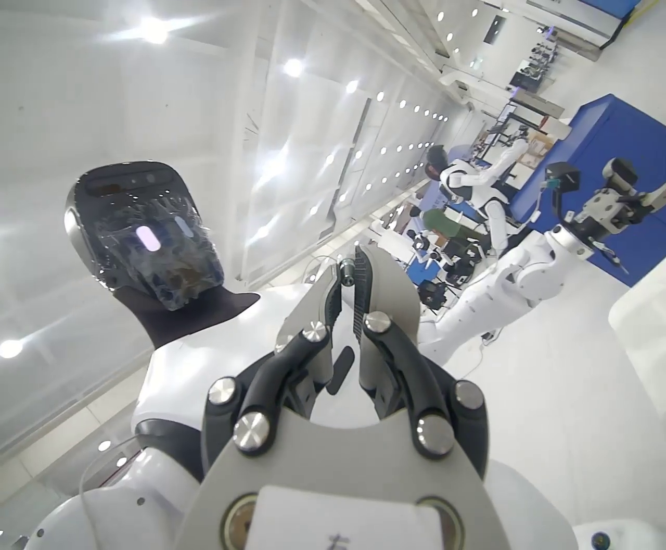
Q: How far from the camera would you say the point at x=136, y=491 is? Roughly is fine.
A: 0.2 m
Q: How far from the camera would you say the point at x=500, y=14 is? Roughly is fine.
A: 5.5 m
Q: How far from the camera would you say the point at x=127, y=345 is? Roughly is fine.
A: 3.8 m
